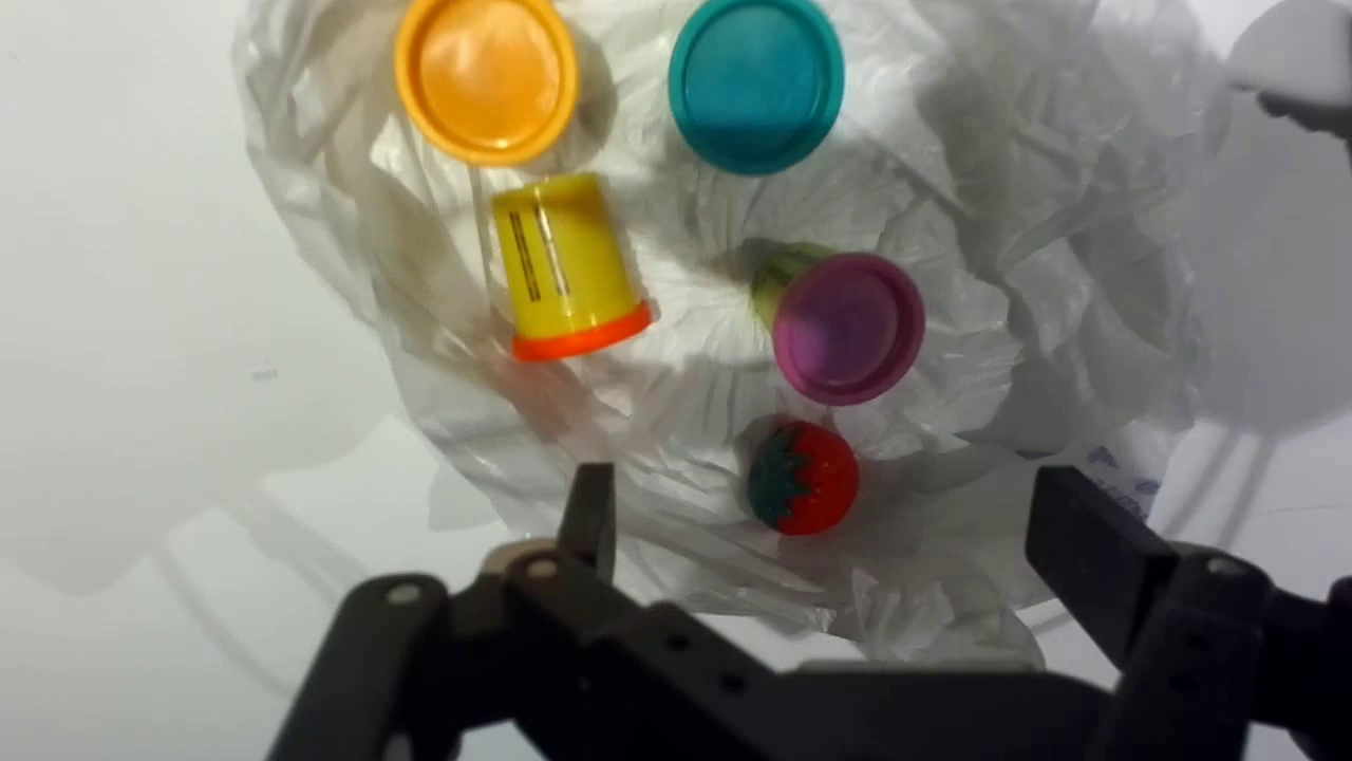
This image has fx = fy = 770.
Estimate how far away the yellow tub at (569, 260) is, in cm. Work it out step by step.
Real size ≈ 5.8 cm
Edges: (553, 176), (586, 354)
Size in pixels = √((586 - 553)² + (354 - 176)²) = 181 px
Distance from the camera = focal length × real size / size in pixels = 770 × 5.8 / 181 = 24.7 cm
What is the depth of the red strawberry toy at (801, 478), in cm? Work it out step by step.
Real size ≈ 4.4 cm
Edges: (782, 534), (820, 427)
Size in pixels = √((820 - 782)² + (534 - 427)²) = 114 px
Distance from the camera = focal length × real size / size in pixels = 770 × 4.4 / 114 = 29.7 cm
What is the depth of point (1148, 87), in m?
0.240
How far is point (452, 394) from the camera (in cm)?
23.1
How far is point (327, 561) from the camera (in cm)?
34.6
